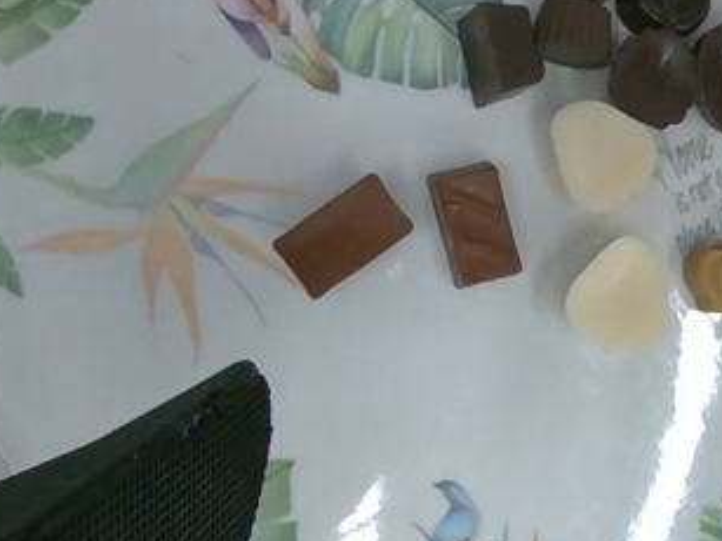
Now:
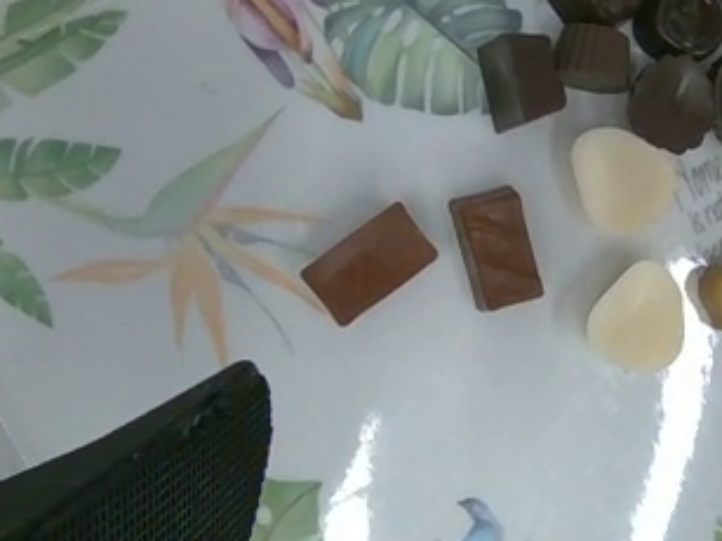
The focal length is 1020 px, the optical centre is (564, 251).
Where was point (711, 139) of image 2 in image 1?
[694, 116]
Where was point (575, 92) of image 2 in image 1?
[554, 67]
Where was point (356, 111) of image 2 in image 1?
[333, 84]
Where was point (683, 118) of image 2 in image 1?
[665, 94]
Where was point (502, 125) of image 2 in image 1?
[481, 100]
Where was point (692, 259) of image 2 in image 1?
[677, 239]
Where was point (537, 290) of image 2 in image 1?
[515, 266]
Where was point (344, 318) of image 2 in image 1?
[317, 291]
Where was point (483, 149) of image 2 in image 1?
[461, 123]
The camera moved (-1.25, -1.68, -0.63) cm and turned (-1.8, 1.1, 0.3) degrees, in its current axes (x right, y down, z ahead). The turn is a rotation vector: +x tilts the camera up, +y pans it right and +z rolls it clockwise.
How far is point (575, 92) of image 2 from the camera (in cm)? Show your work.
In image 1: (554, 67)
Lens distortion: small
With the camera's turn undone = (554, 67) rotated by (1.8, -1.1, -0.3) degrees = (533, 34)
Shift in y = 34 - 92 = -58 px
Pixels from centre = 34 - 251 = -217 px
Depth = (focal length × move down - pixels from centre × move ahead) / shift = (1020 × (-1.68) - (-217) × (-0.63)) / (-58) = (-1713.6 - 136.71) / (-58) = -1850.31 / (-58) = 31.9 cm
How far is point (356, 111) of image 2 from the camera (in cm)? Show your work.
In image 1: (333, 84)
Lens distortion: small
With the camera's turn undone = (333, 84) rotated by (1.8, -1.1, -0.3) degrees = (310, 51)
Shift in y = 51 - 111 = -60 px
Pixels from centre = 51 - 251 = -200 px
Depth = (focal length × move down - pixels from centre × move ahead) / shift = (1020 × (-1.68) - (-200) × (-0.63)) / (-60) = (-1713.6 - 126) / (-60) = -1839.6 / (-60) = 30.7 cm
